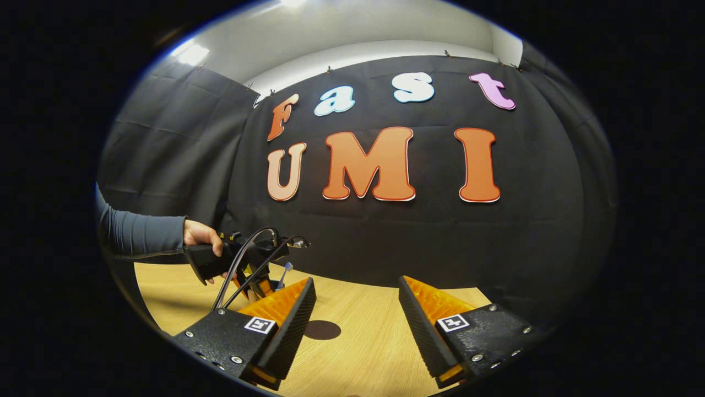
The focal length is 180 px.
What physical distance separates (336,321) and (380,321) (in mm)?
119

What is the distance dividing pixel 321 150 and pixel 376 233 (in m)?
0.464

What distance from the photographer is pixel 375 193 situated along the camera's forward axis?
24.97 inches

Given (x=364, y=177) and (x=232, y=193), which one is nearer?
(x=364, y=177)

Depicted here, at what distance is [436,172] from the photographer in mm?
548

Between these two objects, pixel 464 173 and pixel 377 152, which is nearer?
pixel 464 173

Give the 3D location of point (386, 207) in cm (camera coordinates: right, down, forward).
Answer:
(11.4, 1.8, 61.9)

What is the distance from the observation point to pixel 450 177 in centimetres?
53.0

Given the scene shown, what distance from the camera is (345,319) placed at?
375 millimetres

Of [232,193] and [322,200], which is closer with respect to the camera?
[322,200]

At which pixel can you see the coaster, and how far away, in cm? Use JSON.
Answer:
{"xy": [322, 329], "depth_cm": 31.3}

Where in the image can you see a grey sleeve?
(142, 235)

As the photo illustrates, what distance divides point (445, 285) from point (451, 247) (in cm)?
17.5

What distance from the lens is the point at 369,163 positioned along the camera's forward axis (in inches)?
25.38

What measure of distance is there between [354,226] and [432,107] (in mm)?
621

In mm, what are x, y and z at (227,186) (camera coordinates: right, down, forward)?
(-858, -125, 962)

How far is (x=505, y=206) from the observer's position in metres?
0.442

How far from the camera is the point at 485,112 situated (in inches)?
18.05

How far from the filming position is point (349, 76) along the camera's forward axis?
72.2 centimetres
